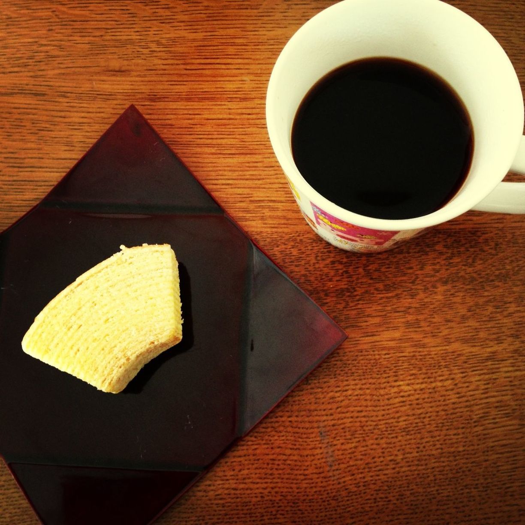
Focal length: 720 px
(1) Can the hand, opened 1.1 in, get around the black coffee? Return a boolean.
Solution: False
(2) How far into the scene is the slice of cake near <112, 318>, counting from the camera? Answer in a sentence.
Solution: From the viewpoint of this photo, the slice of cake near <112, 318> is 12.1 in away.
